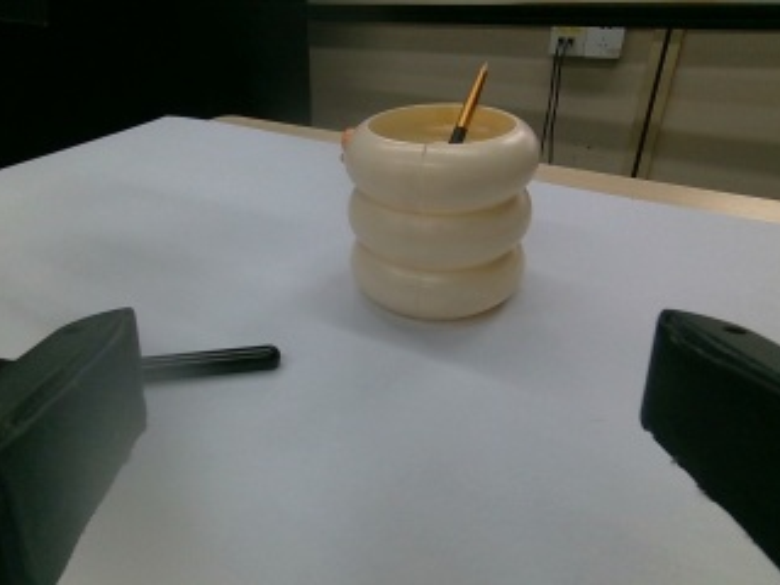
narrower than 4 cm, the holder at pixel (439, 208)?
no
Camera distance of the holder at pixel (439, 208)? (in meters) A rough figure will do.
0.26
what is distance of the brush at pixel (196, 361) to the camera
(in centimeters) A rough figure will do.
27
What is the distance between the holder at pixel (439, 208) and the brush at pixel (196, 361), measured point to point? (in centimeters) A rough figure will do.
14
